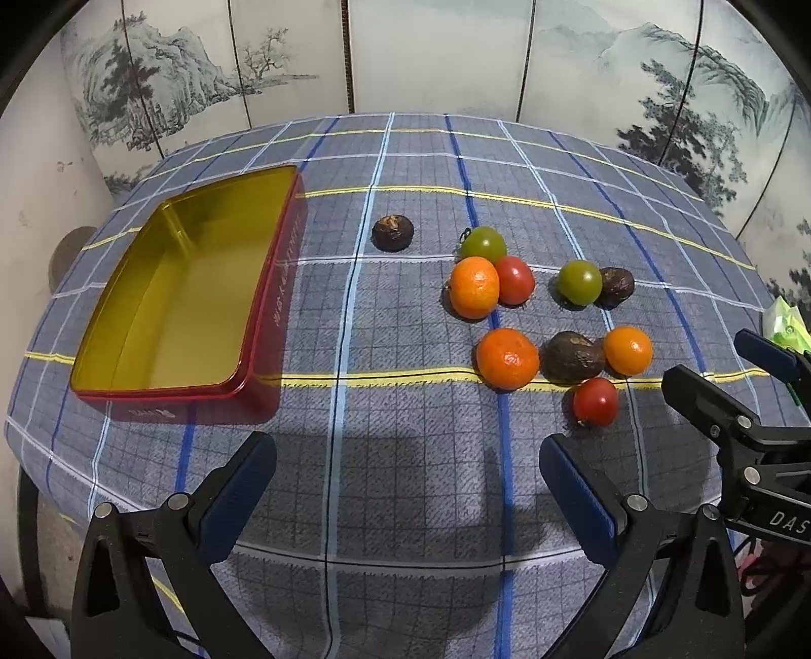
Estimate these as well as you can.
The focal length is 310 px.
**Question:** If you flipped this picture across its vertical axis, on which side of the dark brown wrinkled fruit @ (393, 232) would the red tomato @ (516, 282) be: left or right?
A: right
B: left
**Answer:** B

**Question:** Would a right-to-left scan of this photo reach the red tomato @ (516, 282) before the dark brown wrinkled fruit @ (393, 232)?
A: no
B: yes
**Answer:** B

